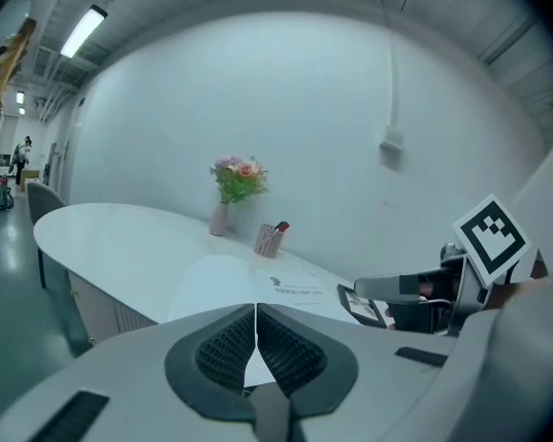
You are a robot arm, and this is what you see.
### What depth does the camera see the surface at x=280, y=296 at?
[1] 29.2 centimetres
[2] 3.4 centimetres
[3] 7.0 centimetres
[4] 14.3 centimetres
[1]

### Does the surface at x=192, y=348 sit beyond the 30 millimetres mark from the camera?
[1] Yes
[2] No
[1]

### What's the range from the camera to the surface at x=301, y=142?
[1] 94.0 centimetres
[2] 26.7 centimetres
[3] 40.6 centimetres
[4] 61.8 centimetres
[4]

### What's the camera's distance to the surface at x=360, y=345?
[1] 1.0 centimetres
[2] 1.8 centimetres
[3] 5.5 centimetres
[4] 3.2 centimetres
[3]

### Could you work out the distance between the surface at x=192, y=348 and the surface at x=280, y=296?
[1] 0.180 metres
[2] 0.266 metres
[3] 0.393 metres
[2]

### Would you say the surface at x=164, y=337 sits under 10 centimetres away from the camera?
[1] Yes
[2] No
[1]

